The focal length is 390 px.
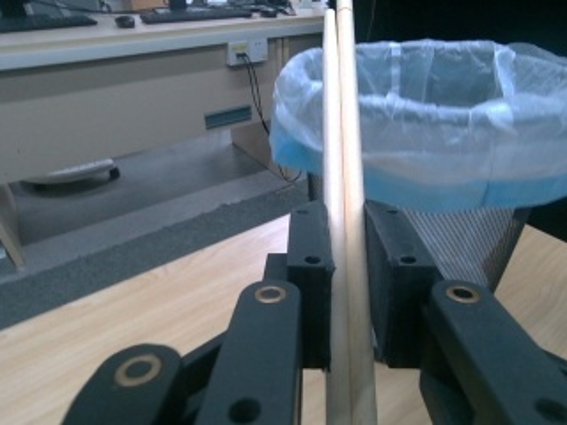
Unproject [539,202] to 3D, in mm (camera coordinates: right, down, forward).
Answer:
(167, -6, 240)

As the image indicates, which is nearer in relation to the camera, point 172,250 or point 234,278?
point 234,278

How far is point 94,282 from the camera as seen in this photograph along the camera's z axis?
1.394 meters

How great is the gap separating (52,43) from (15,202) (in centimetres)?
97.0

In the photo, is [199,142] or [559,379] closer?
[559,379]

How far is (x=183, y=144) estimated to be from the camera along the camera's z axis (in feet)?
7.860

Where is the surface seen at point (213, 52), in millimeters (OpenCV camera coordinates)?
(-267, -616, 1492)

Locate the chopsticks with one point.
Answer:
(341, 133)

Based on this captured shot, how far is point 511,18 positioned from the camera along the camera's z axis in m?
1.104

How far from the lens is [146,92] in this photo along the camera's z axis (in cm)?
143.9

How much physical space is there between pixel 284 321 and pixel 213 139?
2483 millimetres

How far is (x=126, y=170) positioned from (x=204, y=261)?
69.73 inches

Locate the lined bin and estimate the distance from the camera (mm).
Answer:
[459, 123], 220 mm

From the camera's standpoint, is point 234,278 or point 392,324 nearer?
point 392,324

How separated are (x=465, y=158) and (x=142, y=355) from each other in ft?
0.712

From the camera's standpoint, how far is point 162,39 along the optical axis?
1364mm

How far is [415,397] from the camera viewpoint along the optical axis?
360 mm

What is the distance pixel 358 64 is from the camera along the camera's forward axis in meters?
0.401

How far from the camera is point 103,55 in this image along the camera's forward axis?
1288mm
